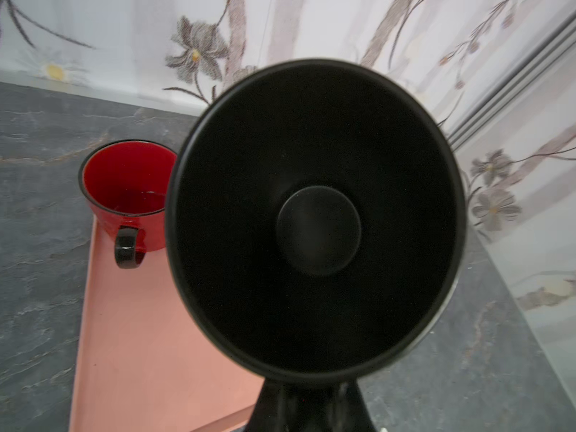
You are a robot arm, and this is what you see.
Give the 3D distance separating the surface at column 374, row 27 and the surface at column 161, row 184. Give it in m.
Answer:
Approximately 0.427 m.
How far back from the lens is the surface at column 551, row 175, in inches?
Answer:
Approximately 19.0 in.
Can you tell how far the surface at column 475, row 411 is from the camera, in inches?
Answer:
Approximately 13.1 in.
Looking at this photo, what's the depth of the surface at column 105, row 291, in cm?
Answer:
Approximately 26.9 cm.
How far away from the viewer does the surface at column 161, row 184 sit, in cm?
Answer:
Approximately 31.3 cm.
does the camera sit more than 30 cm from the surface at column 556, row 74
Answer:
Yep.
